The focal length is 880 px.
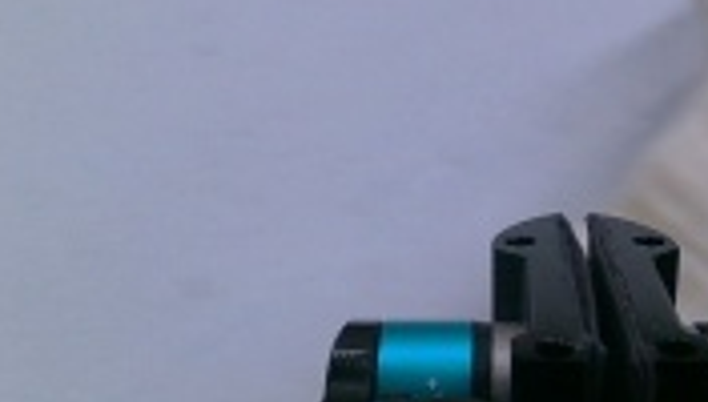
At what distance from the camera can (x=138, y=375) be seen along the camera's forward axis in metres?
0.177

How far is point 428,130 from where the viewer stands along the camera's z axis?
21.4 centimetres

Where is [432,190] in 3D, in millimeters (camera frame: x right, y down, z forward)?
(19, -2, 203)

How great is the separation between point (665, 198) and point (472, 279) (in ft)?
0.153

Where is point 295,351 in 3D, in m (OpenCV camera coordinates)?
(-0.011, 0.031, 0.179)

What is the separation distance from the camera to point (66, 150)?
21.4 cm

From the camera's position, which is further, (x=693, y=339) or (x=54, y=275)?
(x=54, y=275)

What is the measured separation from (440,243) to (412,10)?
7.8cm

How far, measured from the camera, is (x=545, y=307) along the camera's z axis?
8.6cm

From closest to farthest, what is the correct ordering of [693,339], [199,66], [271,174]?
[693,339] → [271,174] → [199,66]

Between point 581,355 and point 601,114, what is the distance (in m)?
0.150

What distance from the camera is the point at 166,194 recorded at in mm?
204

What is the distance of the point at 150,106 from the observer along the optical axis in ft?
0.726

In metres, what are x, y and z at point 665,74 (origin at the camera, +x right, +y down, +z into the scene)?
(0.083, -0.034, 0.225)

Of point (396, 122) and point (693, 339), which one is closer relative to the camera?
point (693, 339)

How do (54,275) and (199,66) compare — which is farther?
(199,66)

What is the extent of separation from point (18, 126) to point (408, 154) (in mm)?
91

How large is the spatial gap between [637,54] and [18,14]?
162 millimetres

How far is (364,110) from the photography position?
0.719 ft

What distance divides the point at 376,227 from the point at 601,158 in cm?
5.8

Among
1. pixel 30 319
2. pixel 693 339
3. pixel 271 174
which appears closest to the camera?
pixel 693 339

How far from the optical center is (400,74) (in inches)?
8.93

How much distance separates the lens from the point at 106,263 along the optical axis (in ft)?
0.636
